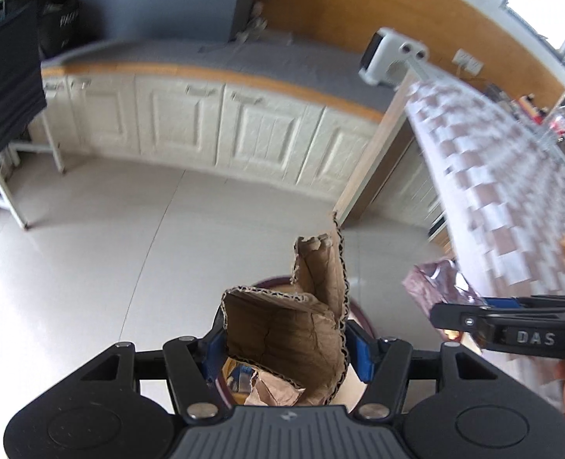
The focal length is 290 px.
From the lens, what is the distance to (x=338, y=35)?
1159 mm

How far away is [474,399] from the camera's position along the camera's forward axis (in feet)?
0.169

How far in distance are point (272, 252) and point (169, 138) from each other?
2.056ft

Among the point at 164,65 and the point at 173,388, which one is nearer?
the point at 173,388

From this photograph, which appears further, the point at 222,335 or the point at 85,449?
the point at 222,335

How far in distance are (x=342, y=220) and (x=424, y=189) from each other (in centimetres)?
39.3

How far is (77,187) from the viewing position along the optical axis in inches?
40.71

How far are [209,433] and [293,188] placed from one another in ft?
3.998

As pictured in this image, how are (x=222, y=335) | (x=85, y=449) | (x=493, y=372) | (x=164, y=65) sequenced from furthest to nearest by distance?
1. (x=164, y=65)
2. (x=222, y=335)
3. (x=493, y=372)
4. (x=85, y=449)

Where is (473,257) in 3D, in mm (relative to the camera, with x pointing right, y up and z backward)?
(258, -32, -330)

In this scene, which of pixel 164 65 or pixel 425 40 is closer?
pixel 164 65

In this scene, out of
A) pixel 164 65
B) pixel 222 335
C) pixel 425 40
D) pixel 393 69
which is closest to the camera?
pixel 222 335

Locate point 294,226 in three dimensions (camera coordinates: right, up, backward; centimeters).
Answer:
(4.7, 1.1, -115.4)

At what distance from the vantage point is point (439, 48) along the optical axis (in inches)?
42.91

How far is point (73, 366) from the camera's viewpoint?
65.4 centimetres

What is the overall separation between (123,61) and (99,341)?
0.931m

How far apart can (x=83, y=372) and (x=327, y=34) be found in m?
1.501

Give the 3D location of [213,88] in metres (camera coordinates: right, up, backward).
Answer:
(-0.235, 0.485, -0.887)

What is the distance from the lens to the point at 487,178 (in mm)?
339

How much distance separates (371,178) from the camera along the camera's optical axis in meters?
1.019

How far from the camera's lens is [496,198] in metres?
0.315

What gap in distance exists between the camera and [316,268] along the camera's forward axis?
0.465ft

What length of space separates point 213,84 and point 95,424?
1.004 metres
